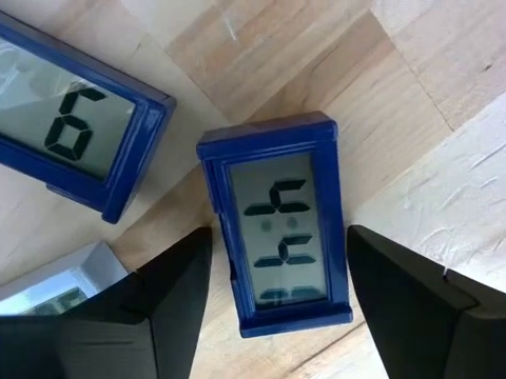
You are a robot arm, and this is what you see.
<question>Which direction and how far sideways to align the fingertips with the larger blue clock at x=35, y=100?</question>
<answer>0.064 meters left or so.</answer>
<question>If the end effector should aim straight at the small blue clock at x=281, y=227, what in-plane move is needed?</question>
<answer>About 0.003 meters left and 0.011 meters up.</answer>
<question>Where is the larger blue clock at x=35, y=100 vertically relative to where my hand is pointing, in the wrist camera image?</question>
<answer>Target offset 0.047 meters up.</answer>
